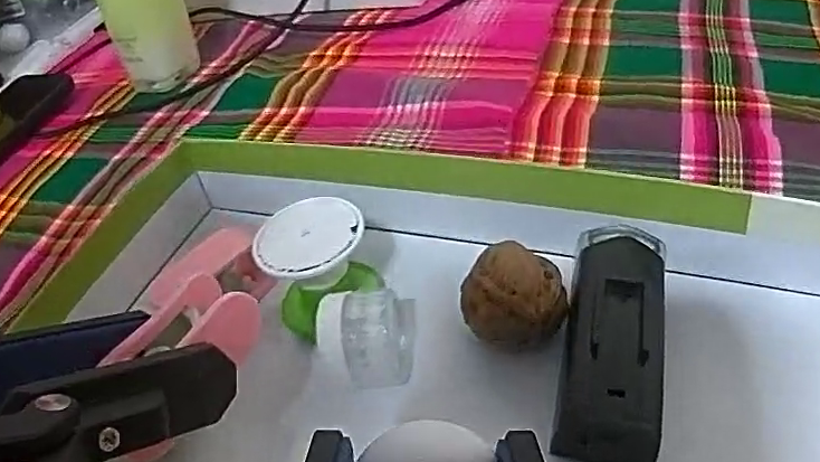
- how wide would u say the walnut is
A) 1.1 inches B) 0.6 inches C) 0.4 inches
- A) 1.1 inches
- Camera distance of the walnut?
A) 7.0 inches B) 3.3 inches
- A) 7.0 inches
